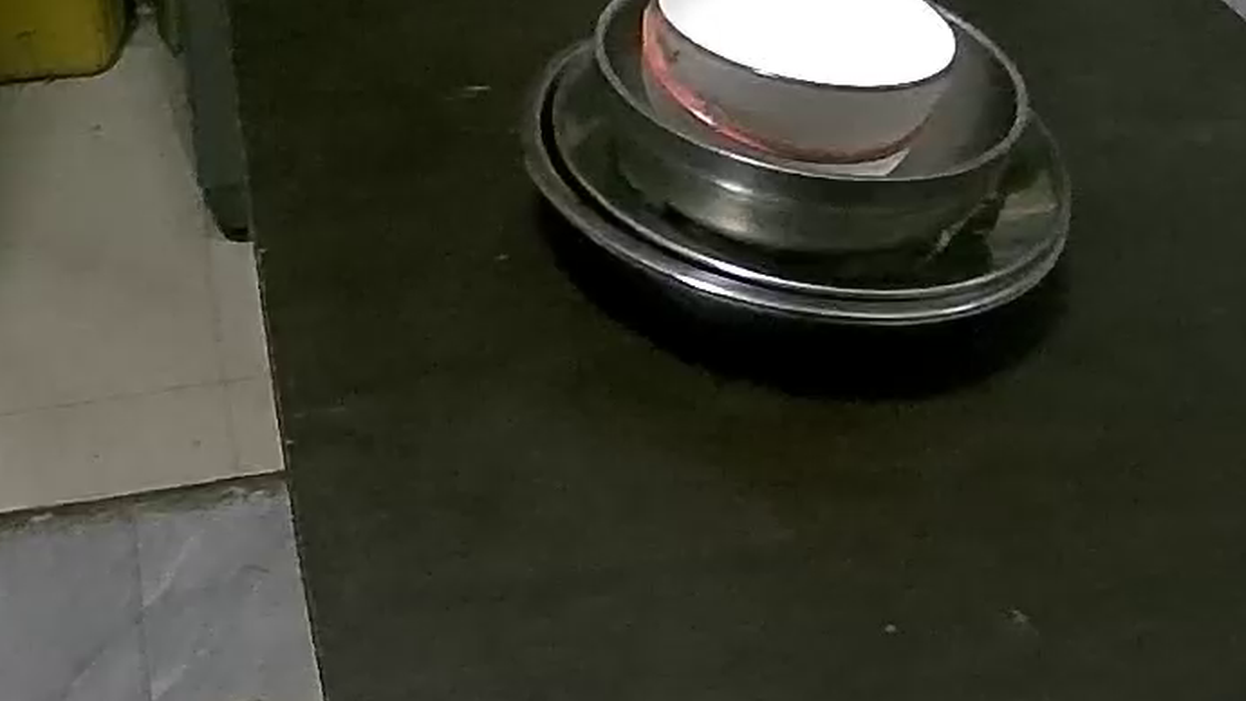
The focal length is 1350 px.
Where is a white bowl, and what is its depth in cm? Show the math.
Pixel: (824, 64)
Edge pixels: (652, 7), (938, 98)
Size in pixels = √((938 - 652)² + (98 - 7)²) = 300 px
Physical size ≈ 8.1 cm
Distance = focal length · physical size / size in pixels = 1350 · 8.1 / 300 = 36.5 cm
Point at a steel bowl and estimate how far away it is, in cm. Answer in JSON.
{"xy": [764, 201], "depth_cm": 34.1}
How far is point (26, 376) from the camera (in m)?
1.439
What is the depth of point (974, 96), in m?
0.366
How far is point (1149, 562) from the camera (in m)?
0.320
